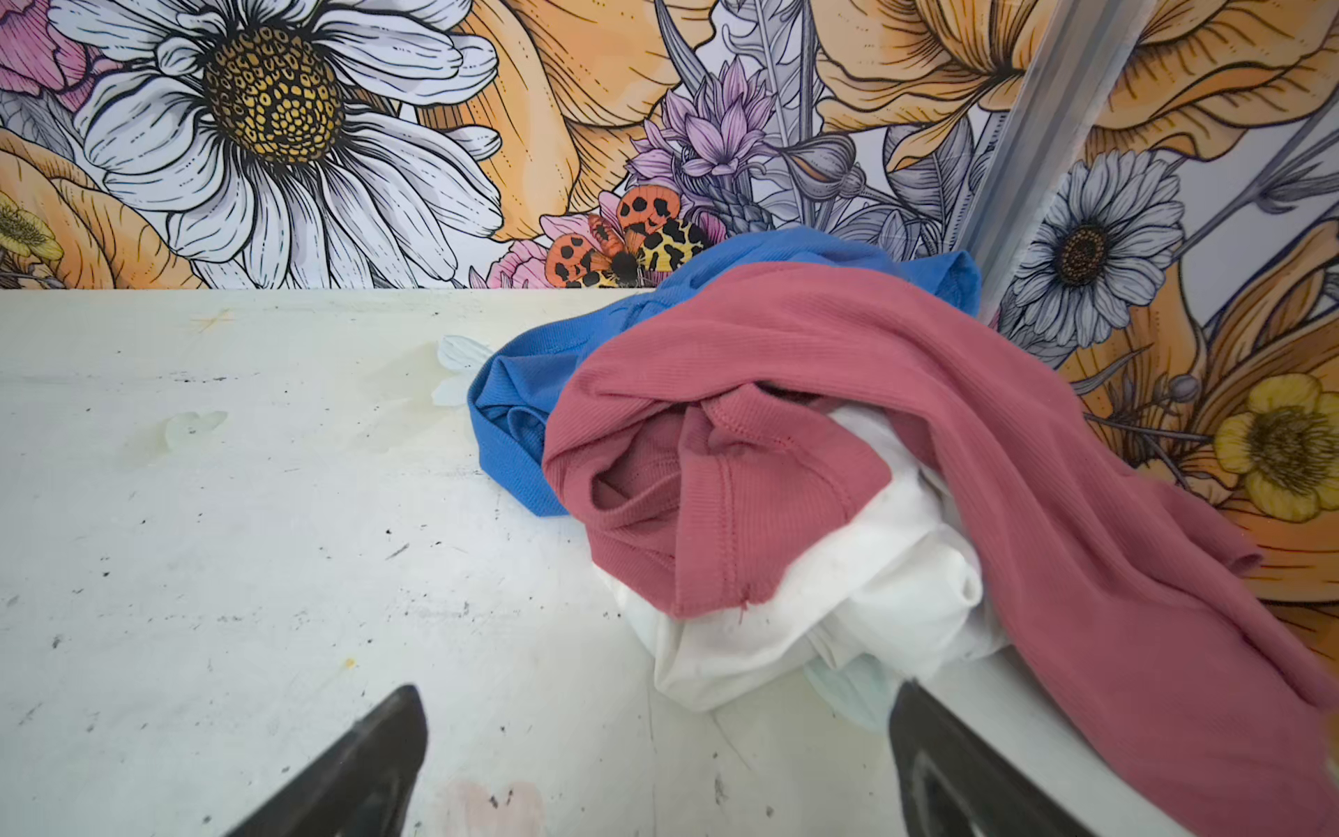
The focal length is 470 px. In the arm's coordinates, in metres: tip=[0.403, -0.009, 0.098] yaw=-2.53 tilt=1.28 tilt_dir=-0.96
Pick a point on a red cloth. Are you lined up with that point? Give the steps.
Red cloth: pixel (704, 475)
Going straight down, the gripper lands at: (655, 811)
Offset right in the picture ≈ 0.016 m
Offset up in the picture ≈ 0.070 m
Picture right, in the arm's axes = (cos(yaw), sin(yaw)) = (cos(-2.53), sin(-2.53)) = (-0.819, -0.574)
Picture up, in the arm's axes = (-sin(yaw), cos(yaw)) = (0.574, -0.819)
Move = offset right × picture right + offset up × picture up = 0.016 × (-0.819, -0.574) + 0.070 × (0.574, -0.819) = (0.027, -0.067) m
Goal = tip + move = (0.403, -0.009) + (0.027, -0.067) = (0.430, -0.076) m
Length of the move = √(0.027² + (-0.067)²) = 0.072 m
Lined up (within 0.02 m)? 0.072 ≥ 0.02, so no
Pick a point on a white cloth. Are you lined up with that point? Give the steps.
White cloth: pixel (881, 591)
Going straight down, the gripper lands at: (655, 811)
Offset right in the picture ≈ 0.070 m
Offset up in the picture ≈ 0.040 m
Picture right, in the arm's axes = (cos(yaw), sin(yaw)) = (cos(-2.53), sin(-2.53)) = (-0.819, -0.574)
Picture up, in the arm's axes = (-sin(yaw), cos(yaw)) = (0.574, -0.819)
Move = offset right × picture right + offset up × picture up = 0.070 × (-0.819, -0.574) + 0.040 × (0.574, -0.819) = (-0.034, -0.073) m
Goal = tip + move = (0.403, -0.009) + (-0.034, -0.073) = (0.369, -0.082) m
Length of the move = √((-0.034)² + (-0.073)²) = 0.081 m
Lined up (within 0.02 m)? 0.081 ≥ 0.02, so no
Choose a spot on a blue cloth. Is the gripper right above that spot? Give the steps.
Blue cloth: pixel (518, 385)
Going straight down, the gripper lands at: (655, 811)
Offset right in the picture ≈ -0.065 m
Offset up in the picture ≈ 0.146 m
Picture right, in the arm's axes = (cos(yaw), sin(yaw)) = (cos(-2.53), sin(-2.53)) = (-0.819, -0.574)
Picture up, in the arm's axes = (-sin(yaw), cos(yaw)) = (0.574, -0.819)
Move = offset right × picture right + offset up × picture up = -0.065 × (-0.819, -0.574) + 0.146 × (0.574, -0.819) = (0.137, -0.082) m
Goal = tip + move = (0.403, -0.009) + (0.137, -0.082) = (0.540, -0.091) m
Length of the move = √(0.137² + (-0.082)²) = 0.160 m
Lined up (within 0.02 m)? 0.160 ≥ 0.02, so no
